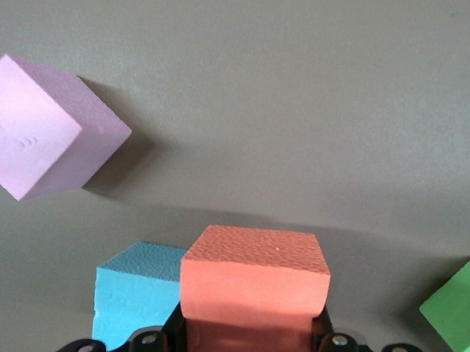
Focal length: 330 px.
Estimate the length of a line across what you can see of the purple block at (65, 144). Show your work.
Physical size ≈ 8.1 cm
Opposite edges: (65, 72), (65, 190)
Apparent size = 190 − 72 = 118 px
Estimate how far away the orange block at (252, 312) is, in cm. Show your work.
Physical size ≈ 5.6 cm
Opposite edges: (182, 310), (318, 314)
Apparent size = √((318 − 182)² + (314 − 310)²) = 136 px
Distance from the camera = focal length × physical size / apparent size = 330 × 5.6 / 136 = 13.6 cm
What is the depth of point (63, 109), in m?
0.18
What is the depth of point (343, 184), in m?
0.24
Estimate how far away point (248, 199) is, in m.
0.25
